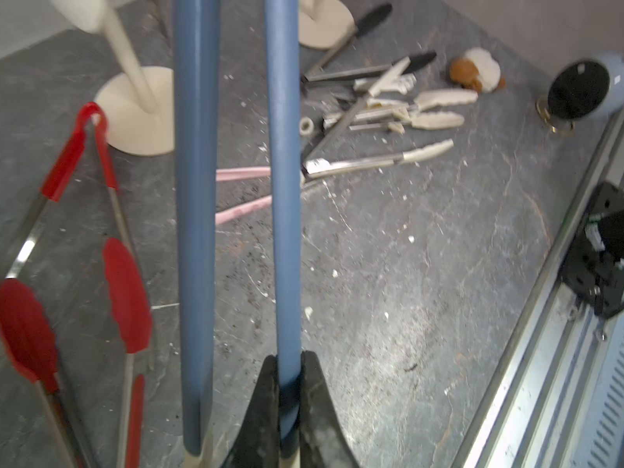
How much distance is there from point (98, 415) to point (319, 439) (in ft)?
0.896

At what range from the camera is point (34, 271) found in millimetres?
245

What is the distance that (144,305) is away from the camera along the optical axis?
229 mm

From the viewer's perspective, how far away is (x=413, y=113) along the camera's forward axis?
0.378 metres

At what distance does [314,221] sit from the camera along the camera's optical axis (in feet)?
1.071

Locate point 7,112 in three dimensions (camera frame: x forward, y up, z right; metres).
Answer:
(0.287, 0.140, -0.376)

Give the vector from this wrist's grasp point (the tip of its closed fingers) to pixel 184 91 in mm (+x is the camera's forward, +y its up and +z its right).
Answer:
(-45, 75, -19)

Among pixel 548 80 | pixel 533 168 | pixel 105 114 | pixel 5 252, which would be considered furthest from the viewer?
pixel 548 80

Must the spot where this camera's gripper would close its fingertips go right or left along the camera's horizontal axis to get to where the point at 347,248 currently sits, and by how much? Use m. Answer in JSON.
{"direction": "right", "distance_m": 0.050}

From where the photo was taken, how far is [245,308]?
0.279 metres

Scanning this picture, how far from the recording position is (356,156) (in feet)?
1.217

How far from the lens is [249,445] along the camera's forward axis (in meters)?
0.061

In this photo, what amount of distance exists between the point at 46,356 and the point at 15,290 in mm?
66

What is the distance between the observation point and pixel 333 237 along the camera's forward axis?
0.326 meters

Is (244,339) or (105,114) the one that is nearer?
(244,339)

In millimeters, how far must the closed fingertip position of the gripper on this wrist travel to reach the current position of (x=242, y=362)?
193

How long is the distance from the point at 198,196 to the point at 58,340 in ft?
0.970

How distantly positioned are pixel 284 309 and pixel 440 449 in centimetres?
30.4

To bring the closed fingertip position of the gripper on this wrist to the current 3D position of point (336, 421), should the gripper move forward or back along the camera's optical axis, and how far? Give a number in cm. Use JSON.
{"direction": "back", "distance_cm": 2.7}

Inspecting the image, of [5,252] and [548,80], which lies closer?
[5,252]

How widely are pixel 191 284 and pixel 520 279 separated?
422 millimetres

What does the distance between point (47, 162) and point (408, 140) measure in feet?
1.547

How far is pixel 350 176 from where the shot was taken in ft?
1.175

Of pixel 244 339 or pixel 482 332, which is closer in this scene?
pixel 244 339

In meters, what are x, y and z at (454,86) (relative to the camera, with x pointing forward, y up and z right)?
(0.455, 0.234, 0.238)

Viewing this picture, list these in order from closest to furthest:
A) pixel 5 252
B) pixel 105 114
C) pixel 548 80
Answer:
pixel 5 252, pixel 105 114, pixel 548 80

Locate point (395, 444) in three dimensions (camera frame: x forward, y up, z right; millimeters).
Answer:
(272, -193, 80)
